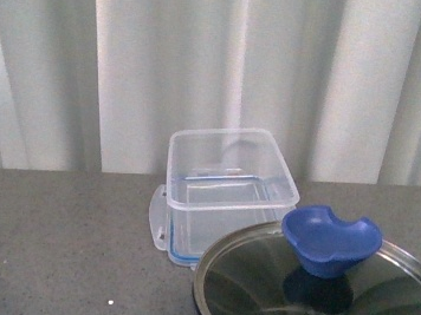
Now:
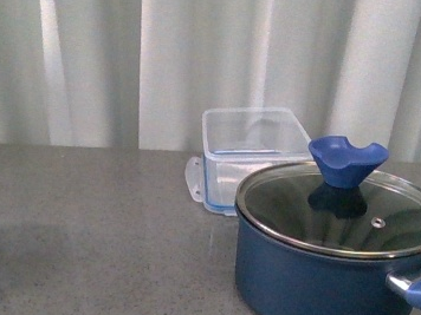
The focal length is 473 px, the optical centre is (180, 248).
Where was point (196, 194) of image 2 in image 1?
[160, 239]
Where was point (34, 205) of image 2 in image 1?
out of view
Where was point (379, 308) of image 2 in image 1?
out of view
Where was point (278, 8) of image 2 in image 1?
[255, 15]
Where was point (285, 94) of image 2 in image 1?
[265, 111]
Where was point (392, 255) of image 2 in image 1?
out of view
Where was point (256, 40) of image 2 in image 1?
[230, 50]
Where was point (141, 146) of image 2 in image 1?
[104, 169]
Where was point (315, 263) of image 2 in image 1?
out of view
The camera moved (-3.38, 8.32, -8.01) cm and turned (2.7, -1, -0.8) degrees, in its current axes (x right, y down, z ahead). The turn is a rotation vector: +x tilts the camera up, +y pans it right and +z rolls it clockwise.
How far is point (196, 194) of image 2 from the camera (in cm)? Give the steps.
Match in image 1: (160, 239)
Lens distortion: small
Corrected for the turn = (160, 239) rotated by (-2.7, 1, 0.8) degrees = (168, 261)
Shift in y = 261 - 194 = 67 px
Pixels from centre = 261 - 248 = 13 px
Depth = (focal length * move down - pixels from centre * move ahead) / shift = (473 * 8.32 - 13 * (-8.01)) / 67 = (3935.36 - (-104.13)) / 67 = 4039.49 / 67 = 60.3 cm
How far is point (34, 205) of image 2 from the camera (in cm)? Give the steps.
Match in image 1: out of view, so can't triangulate
Estimated depth ~ 59.5 cm
